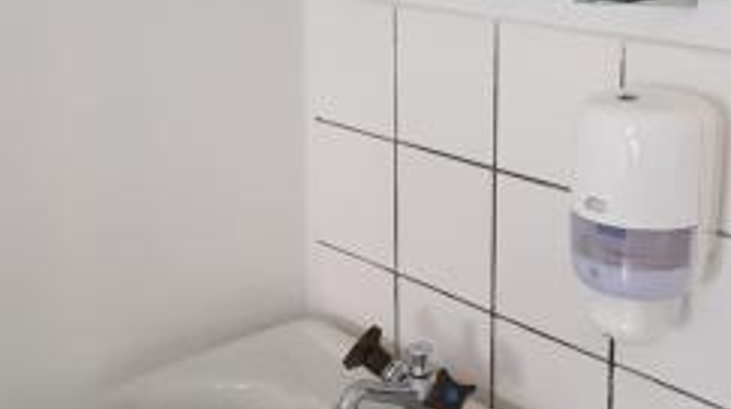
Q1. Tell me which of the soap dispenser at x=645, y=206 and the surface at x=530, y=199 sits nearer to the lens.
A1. the soap dispenser at x=645, y=206

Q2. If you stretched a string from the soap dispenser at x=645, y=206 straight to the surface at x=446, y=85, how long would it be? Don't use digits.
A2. thirty-two centimetres

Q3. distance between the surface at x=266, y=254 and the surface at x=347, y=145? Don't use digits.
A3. sixteen centimetres

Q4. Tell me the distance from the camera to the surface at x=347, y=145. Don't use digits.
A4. one hundred sixty-nine centimetres

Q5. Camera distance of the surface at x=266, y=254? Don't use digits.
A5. one hundred seventy-four centimetres

